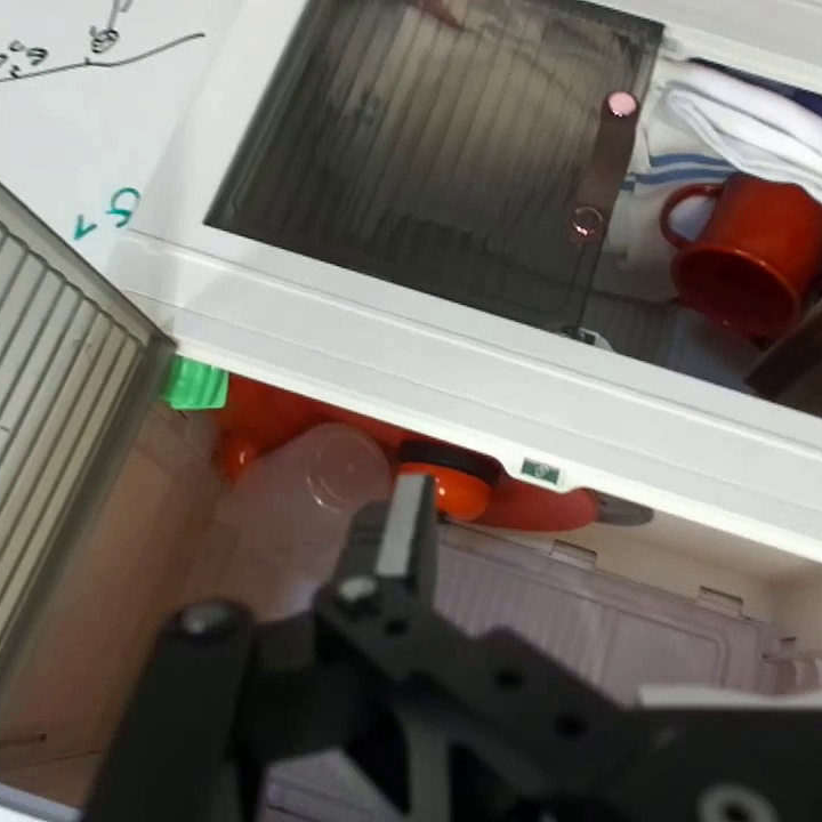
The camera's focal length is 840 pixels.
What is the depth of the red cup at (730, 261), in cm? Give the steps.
Physical size ≈ 10.4 cm
Endpoints: (707, 316), (766, 181)
Size in the image = sqrt((766 - 707)^2 + (316 - 181)^2) = 147 px
Depth = focal length * physical size / size in the image = 840 * 10.4 / 147 = 59.4 cm
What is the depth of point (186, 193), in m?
0.430
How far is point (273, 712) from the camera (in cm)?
10.9
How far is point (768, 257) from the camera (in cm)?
51.7
